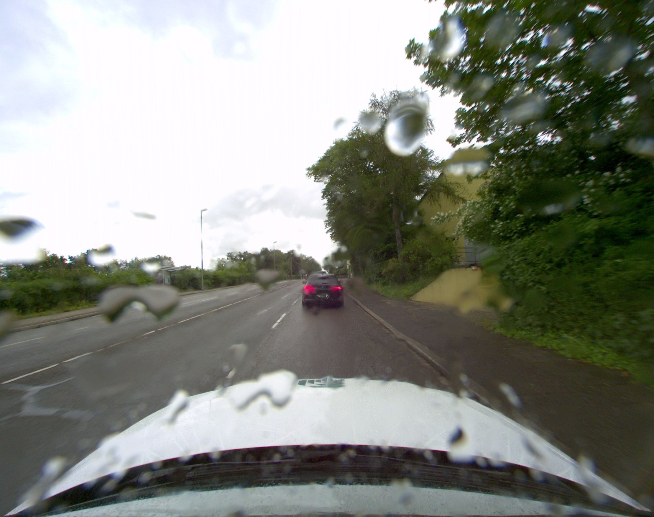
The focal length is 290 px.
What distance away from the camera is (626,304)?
3984mm

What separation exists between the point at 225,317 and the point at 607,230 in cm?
1002

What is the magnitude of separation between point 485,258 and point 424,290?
27.3 ft

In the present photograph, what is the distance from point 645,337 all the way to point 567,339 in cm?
119

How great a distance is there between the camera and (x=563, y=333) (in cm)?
489

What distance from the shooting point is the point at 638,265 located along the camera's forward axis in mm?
3772

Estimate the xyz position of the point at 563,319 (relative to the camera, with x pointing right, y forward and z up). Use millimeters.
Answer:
(3901, 4832, -999)

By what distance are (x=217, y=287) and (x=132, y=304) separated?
1006 inches

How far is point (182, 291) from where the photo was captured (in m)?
32.4

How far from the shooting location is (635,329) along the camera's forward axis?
3.78 meters

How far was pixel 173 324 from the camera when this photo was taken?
8.95 m

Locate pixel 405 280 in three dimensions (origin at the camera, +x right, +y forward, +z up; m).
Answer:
(4.50, 16.59, -1.28)

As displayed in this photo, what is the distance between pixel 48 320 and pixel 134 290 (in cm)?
974

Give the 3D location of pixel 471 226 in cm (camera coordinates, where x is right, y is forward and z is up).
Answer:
(363, 738, 77)

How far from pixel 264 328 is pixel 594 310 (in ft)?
22.5

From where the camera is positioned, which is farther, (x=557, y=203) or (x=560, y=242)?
(x=557, y=203)

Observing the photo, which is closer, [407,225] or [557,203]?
[557,203]

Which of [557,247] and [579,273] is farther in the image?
[557,247]

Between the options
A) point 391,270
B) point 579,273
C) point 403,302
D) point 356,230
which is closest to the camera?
point 579,273

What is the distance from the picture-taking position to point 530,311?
5.39 meters

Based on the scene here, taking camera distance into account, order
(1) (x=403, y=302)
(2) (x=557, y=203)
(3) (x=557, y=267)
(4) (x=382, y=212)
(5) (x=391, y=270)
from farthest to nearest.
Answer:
(4) (x=382, y=212), (5) (x=391, y=270), (1) (x=403, y=302), (2) (x=557, y=203), (3) (x=557, y=267)

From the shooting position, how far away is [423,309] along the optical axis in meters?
9.95

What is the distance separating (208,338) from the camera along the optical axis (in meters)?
6.74
